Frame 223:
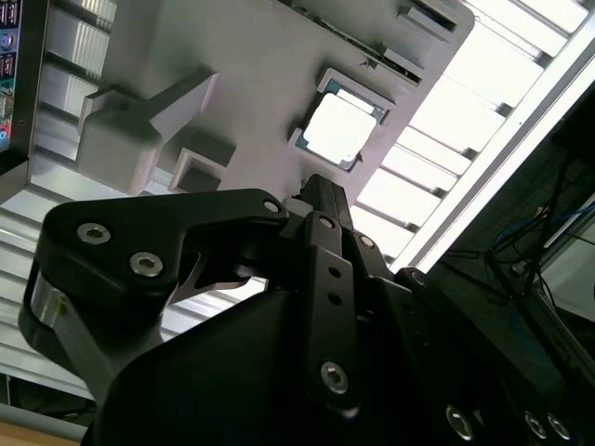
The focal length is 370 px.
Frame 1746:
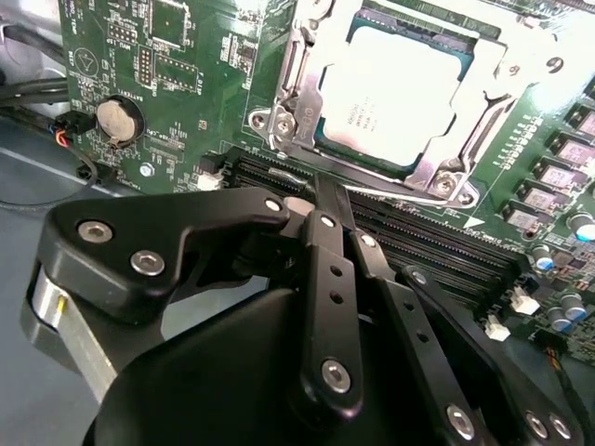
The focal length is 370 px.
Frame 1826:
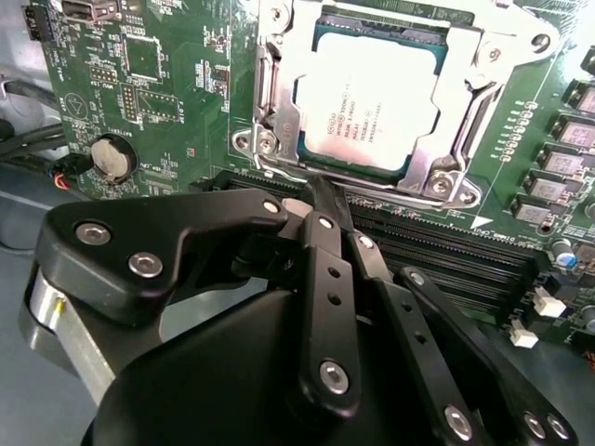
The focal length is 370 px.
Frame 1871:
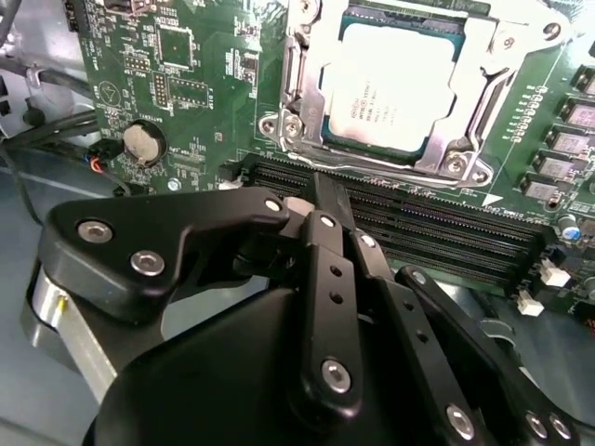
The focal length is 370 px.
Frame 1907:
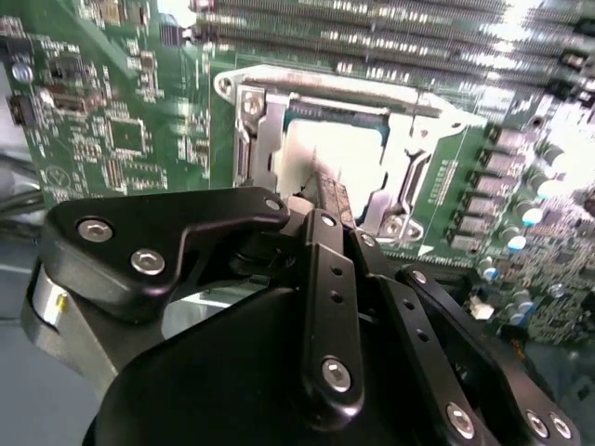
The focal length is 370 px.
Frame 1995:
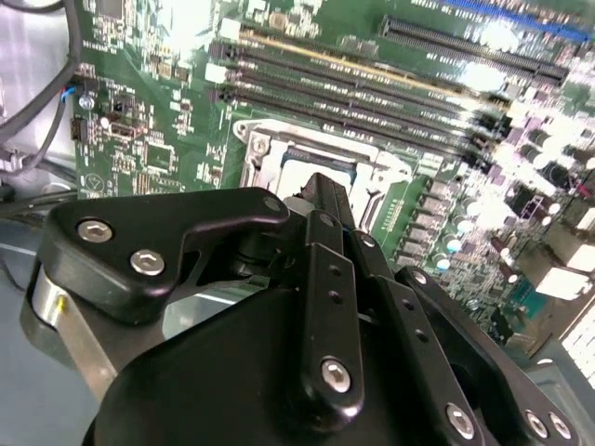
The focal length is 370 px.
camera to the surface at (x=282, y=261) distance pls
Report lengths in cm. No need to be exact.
11 centimeters
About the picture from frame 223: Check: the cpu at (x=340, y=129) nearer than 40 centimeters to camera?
Yes
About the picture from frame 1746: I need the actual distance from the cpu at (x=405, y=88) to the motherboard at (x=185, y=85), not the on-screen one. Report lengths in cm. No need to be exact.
9 centimeters
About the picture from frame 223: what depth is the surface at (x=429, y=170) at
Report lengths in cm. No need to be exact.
30 centimeters
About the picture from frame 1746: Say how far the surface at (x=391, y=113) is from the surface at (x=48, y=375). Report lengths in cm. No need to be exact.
15 centimeters
